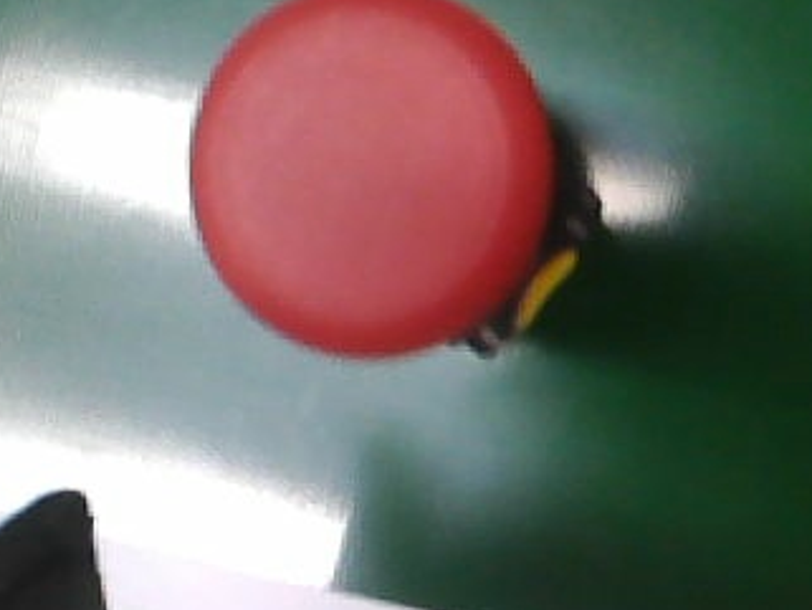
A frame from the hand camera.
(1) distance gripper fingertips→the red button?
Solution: Looks like 4.2 centimetres.
